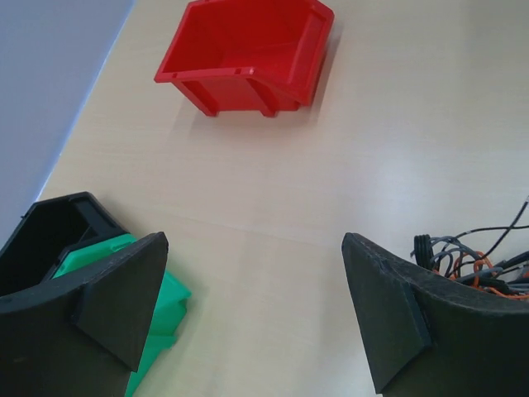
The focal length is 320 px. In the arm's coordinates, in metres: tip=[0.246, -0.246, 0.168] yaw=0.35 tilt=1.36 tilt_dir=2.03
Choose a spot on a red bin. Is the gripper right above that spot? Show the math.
Red bin: at (240, 54)
Where the gripper would land: (344, 291)
Gap right in the image ≈ -0.104 m
Gap up in the image ≈ 0.327 m
Image right, in the arm's axes = (cos(yaw), sin(yaw)) = (cos(0.35), sin(0.35)) = (0.939, 0.343)
Image up, in the arm's axes = (-sin(yaw), cos(yaw)) = (-0.343, 0.939)
Move = gap right × image right + gap up × image up = -0.104 × (0.939, 0.343) + 0.327 × (-0.343, 0.939) = (-0.210, 0.271) m
New position = tip + move = (0.246, -0.246) + (-0.210, 0.271) = (0.036, 0.025) m
Distance to move = √((-0.210)² + 0.271²) = 0.343 m
Lined up (within 0.02 m)? 0.343 ≥ 0.02, so no
